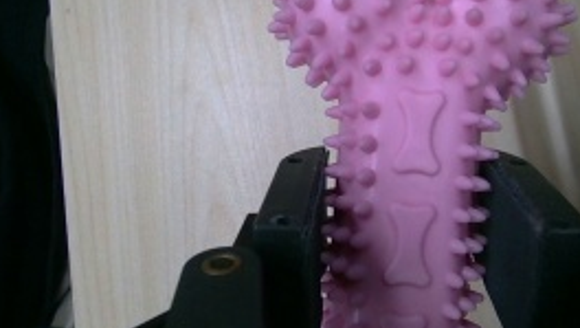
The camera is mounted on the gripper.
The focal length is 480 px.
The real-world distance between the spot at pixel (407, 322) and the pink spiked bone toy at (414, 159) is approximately 2.7 cm.
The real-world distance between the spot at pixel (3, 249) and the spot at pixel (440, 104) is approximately 28.6 cm.
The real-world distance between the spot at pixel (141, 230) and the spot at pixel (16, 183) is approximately 13.2 cm.
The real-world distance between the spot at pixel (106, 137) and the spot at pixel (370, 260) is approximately 17.1 cm.
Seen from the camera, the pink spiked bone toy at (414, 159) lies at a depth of 8.0 cm.
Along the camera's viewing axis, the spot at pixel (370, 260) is 8.2 cm out.
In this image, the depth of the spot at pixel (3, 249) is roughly 29.0 cm.
